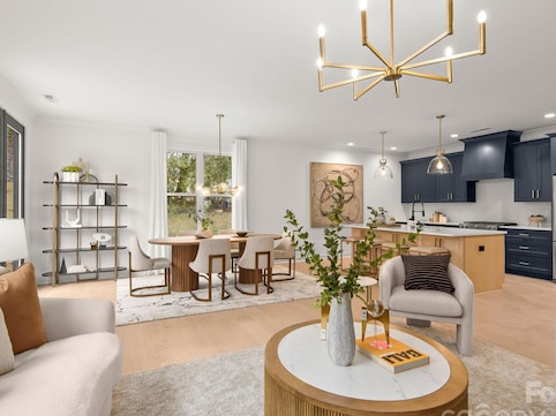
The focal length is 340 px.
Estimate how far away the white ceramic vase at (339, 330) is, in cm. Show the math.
Edges: (339, 295), (343, 367)
True size ≈ 35.6 cm
Size in the image = √((343 - 339)² + (367 - 295)²) = 72 px
Distance from the camera = focal length × true size / size in the image = 340 × 35.6 / 72 = 168.1 cm
